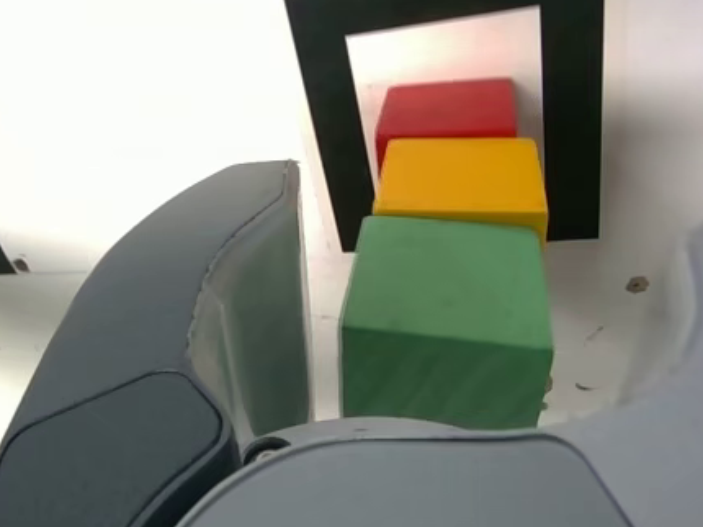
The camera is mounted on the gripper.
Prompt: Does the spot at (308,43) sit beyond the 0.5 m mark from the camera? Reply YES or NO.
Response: NO

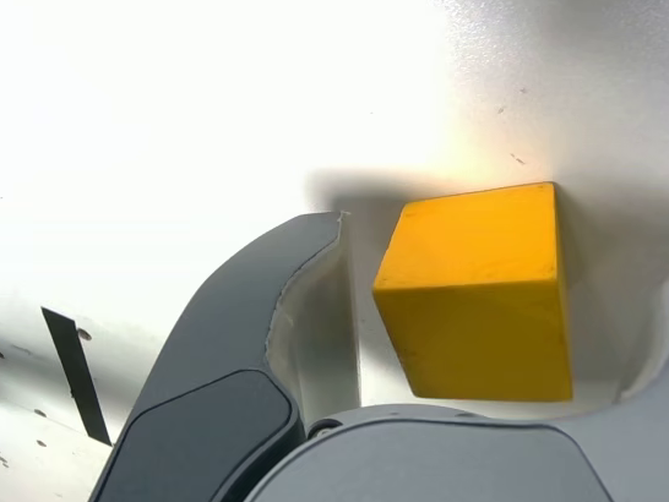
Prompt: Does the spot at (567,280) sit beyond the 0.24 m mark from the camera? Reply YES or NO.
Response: NO

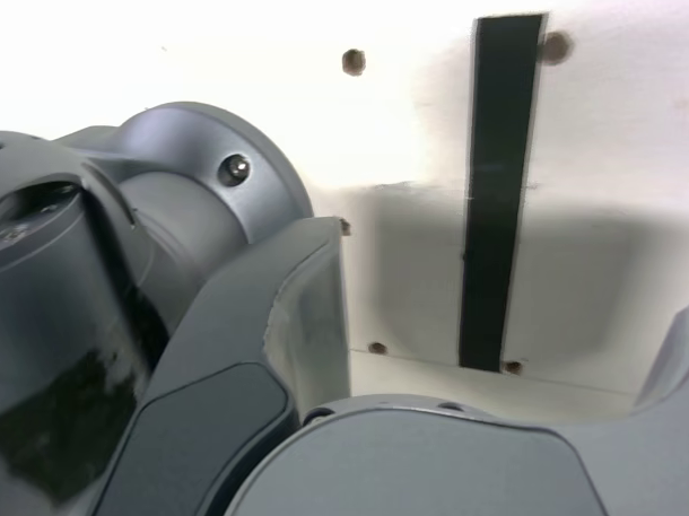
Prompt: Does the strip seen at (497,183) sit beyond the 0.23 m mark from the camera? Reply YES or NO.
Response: NO

